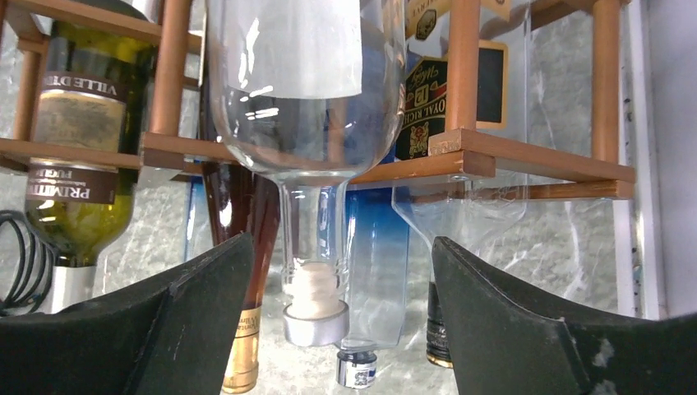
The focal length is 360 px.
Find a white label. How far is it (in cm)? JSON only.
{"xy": [288, 47], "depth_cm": 14.3}
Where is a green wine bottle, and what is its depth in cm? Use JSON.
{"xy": [78, 197], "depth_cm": 27.3}
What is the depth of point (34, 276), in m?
0.505
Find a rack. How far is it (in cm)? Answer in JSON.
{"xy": [468, 152], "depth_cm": 13.7}
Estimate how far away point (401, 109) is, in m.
0.164
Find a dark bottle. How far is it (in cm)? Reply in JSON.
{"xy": [240, 192], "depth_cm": 25.0}
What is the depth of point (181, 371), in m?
0.086
